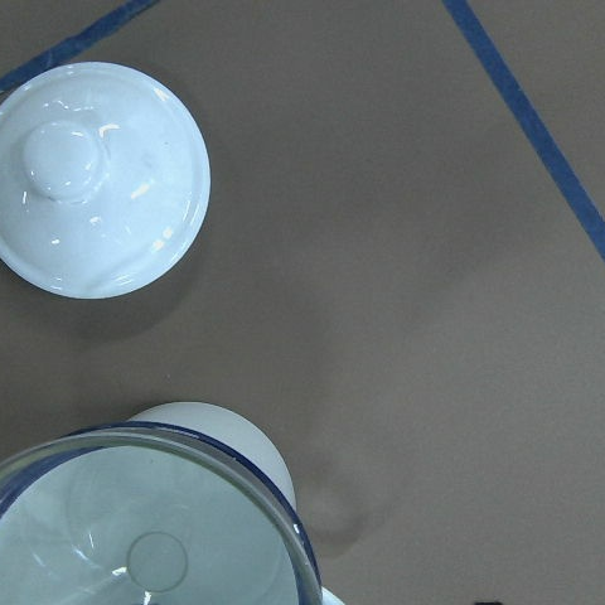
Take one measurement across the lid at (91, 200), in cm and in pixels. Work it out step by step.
Physical size: about 10.6 cm
Endpoints: (91, 63), (91, 298)
Size in the image = 298 - 63 = 235 px
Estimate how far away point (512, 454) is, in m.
0.268
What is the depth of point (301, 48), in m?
0.278
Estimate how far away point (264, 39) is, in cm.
27.9
